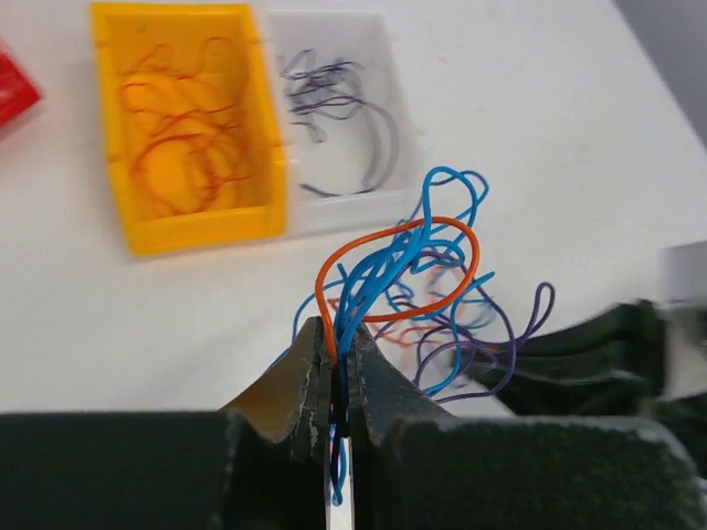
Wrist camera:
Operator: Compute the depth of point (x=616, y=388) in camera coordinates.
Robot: 254 millimetres
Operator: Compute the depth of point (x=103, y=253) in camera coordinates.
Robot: 379 millimetres
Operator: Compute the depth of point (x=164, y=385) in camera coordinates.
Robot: 366 millimetres
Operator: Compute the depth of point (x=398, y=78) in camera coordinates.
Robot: 406 millimetres
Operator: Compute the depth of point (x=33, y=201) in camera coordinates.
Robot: 374 millimetres
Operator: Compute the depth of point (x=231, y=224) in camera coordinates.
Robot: 373 millimetres
